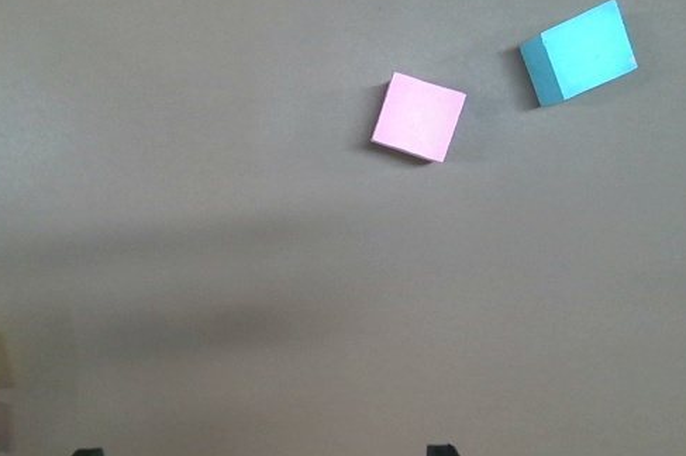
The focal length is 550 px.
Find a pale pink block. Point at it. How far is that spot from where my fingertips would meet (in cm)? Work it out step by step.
Where the fingertips would meet: at (267, 455), depth ≈ 16.4 cm
Pale pink block: at (420, 110), depth ≈ 45.1 cm
Ahead = object depth − fingertip depth = 45.1 − 16.4 = 28.7 cm
Right of the fingertips ≈ 10.8 cm
Down from the fingertips ≈ -18.1 cm
Total distance = √(ahead² + right² + down²) = √(28.7² + 10.8² + (-18.1)²) = 35.6 cm
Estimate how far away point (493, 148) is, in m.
0.507
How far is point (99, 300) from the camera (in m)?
0.569
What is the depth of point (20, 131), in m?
0.542
